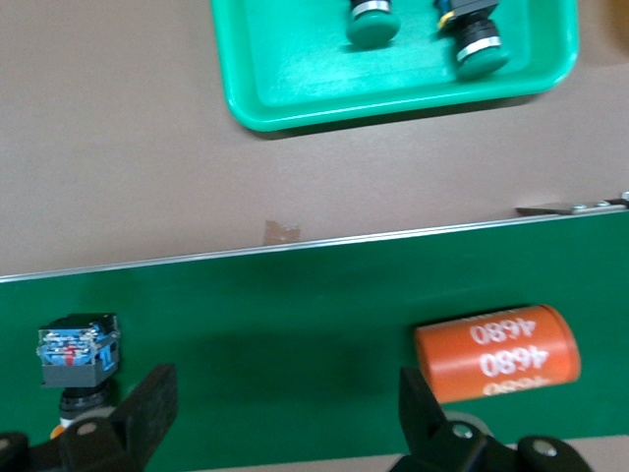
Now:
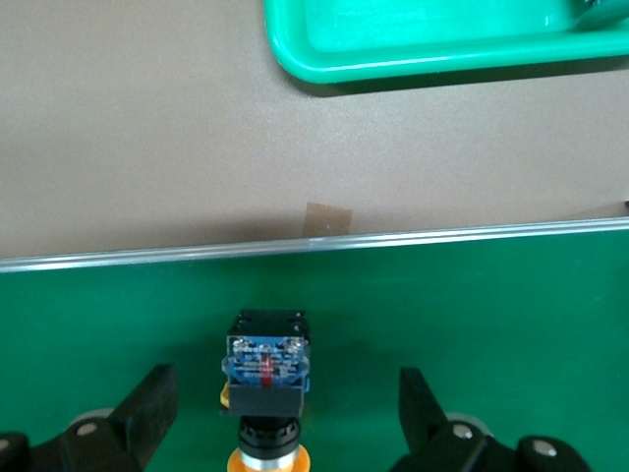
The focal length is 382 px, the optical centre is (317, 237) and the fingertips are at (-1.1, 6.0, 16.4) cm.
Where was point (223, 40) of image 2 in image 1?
[196, 102]
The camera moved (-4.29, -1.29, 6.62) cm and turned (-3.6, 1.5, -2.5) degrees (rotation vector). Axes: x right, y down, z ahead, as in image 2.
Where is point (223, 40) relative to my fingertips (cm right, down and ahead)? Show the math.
In image 1: (196, 102)
Lens distortion: small
With the camera's turn undone = (196, 102) rotated by (3.6, -1.5, 2.5) degrees = (188, 67)
Disparity in x = 188 - 223 = -35 px
Pixels from centre = 188 - 317 = -129 px
Depth = (focal length * move right - pixels from centre * move ahead) / disparity = (382 * (-4.29) - (-129) * 6.62) / (-35) = (-1638.78 - (-853.98)) / (-35) = -784.8 / (-35) = 22.4 cm
Right of the camera = (x - centre x) * depth / focal length = (223 - 317) * 22.4 / 382 = -5.5 cm
Down from the camera = (y - centre y) * depth / focal length = (40 - 237) * 22.4 / 382 = -11.6 cm
From the fingertips = (right, down, depth) - fingertips = (-5.5, -11.6, 22.4) - (-1.1, 6.0, 16.4) = (-4.4, -17.6, 6.0) cm
Between the fingers? no
